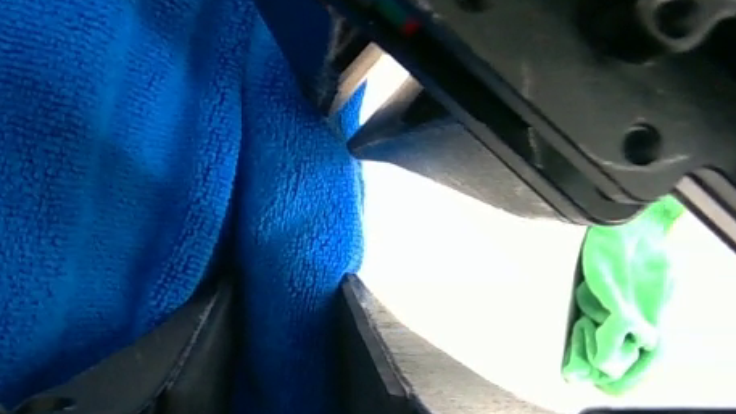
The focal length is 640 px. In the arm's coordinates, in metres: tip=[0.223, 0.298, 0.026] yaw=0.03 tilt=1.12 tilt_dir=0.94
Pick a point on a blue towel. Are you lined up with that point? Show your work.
Blue towel: pixel (285, 303)
Spot straight below the gripper: (284, 290)
Offset right in the image ≈ -0.011 m
Offset up in the image ≈ 0.001 m
Image right, in the arm's axes = (cos(yaw), sin(yaw)) = (cos(0.03), sin(0.03)) = (1.000, 0.030)
Image up, in the arm's axes = (-sin(yaw), cos(yaw)) = (-0.030, 1.000)
Move = offset right × image right + offset up × image up = -0.011 × (1.000, 0.030) + 0.001 × (-0.030, 1.000) = (-0.011, 0.001) m
Target = tip + move = (0.223, 0.298) + (-0.011, 0.001) = (0.212, 0.299) m
Distance to move = √((-0.011)² + 0.001²) = 0.011 m
Lined up (within 0.02 m)? 0.011 < 0.02, so yes
